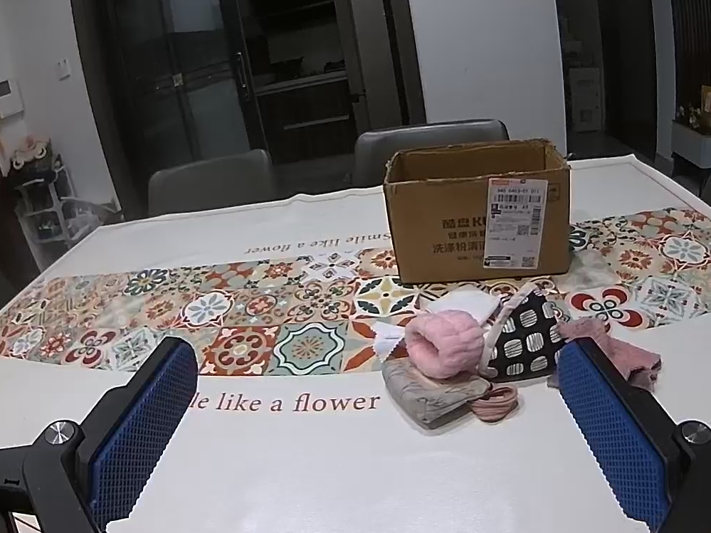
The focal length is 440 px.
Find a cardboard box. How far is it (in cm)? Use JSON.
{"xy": [447, 196], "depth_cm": 52.3}
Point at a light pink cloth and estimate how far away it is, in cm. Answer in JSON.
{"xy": [637, 366], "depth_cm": 34.5}
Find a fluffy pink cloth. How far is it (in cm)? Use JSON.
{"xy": [447, 341], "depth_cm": 37.6}
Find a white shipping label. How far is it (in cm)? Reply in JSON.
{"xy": [514, 215], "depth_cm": 51.8}
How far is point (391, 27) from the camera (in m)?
1.602
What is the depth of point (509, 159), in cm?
62.9
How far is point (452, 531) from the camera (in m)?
0.263
